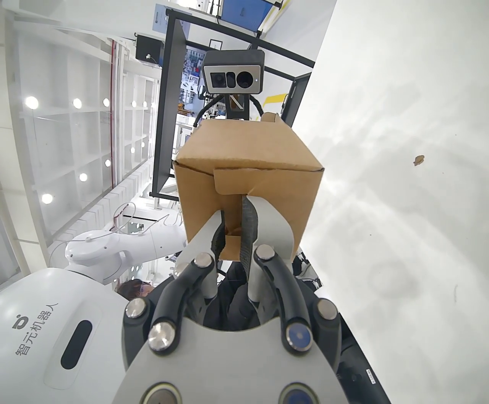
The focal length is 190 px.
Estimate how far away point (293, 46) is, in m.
2.20
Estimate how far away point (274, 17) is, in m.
3.02
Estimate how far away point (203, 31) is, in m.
3.28
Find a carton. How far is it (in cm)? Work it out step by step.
Position in the image: (228, 160)
Edges: (179, 197), (322, 172)
Size in pixels = √((322 - 179)² + (197 - 172)²) = 145 px
Physical size ≈ 9.5 cm
Distance = focal length × physical size / size in pixels = 190 × 9.5 / 145 = 12.4 cm
